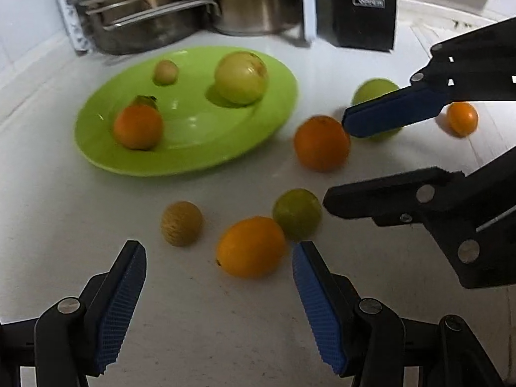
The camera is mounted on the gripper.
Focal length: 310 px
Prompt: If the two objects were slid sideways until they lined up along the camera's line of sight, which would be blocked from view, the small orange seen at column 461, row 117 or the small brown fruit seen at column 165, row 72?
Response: the small brown fruit

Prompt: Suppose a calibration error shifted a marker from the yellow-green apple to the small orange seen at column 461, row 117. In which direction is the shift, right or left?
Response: right

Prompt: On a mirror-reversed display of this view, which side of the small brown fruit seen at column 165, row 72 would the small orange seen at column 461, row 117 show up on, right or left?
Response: left

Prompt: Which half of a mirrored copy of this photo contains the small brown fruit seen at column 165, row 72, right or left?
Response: right

